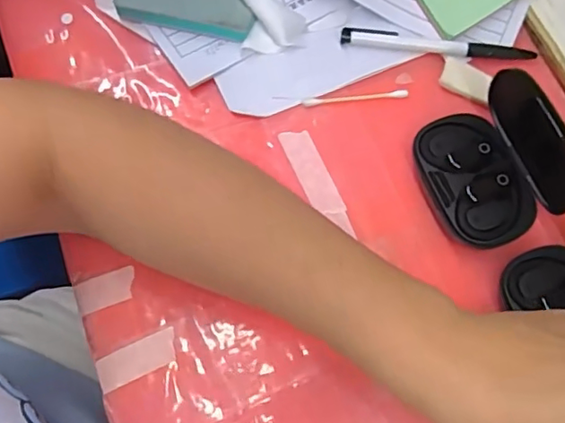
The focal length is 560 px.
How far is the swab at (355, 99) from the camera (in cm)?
38.0
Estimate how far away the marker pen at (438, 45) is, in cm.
38.9
